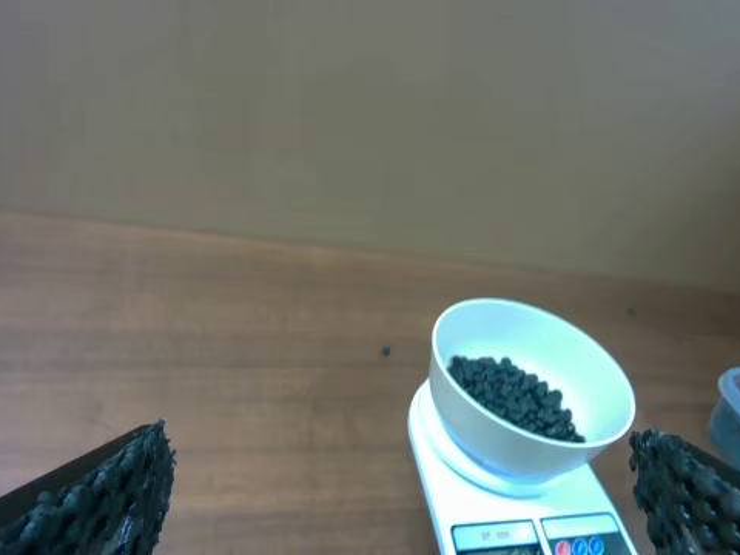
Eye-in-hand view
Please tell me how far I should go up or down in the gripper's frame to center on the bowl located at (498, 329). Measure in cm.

Down 17.6 cm

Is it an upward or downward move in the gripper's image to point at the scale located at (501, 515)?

Down

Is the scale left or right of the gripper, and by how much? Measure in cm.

Right 6.3 cm

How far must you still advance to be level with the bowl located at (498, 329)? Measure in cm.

33.0 cm

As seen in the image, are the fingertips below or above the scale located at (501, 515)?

Above

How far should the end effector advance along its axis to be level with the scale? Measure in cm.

18.0 cm

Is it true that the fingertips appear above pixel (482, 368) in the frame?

No

